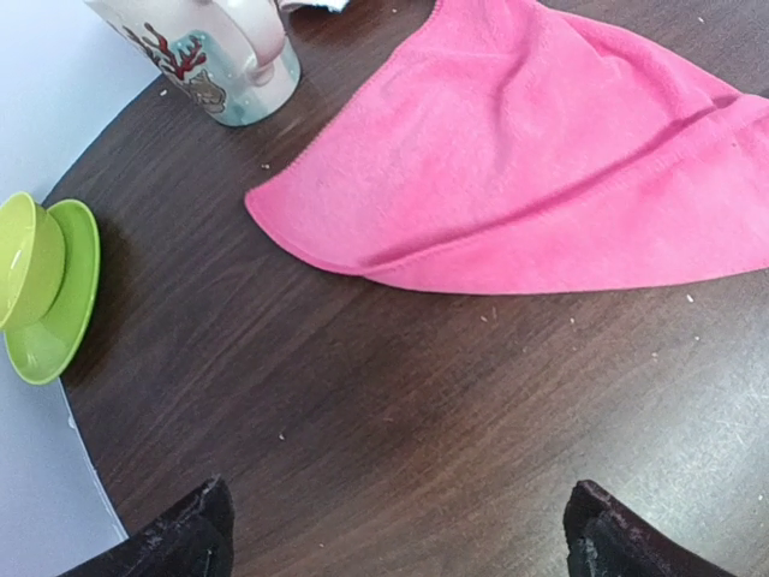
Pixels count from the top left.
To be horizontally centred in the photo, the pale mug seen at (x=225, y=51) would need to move right.
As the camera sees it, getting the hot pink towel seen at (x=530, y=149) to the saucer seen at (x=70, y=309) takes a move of 330 millimeters to the left, 93 millimeters down and 34 millimeters forward.
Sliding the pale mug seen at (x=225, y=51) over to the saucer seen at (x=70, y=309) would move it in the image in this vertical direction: down.
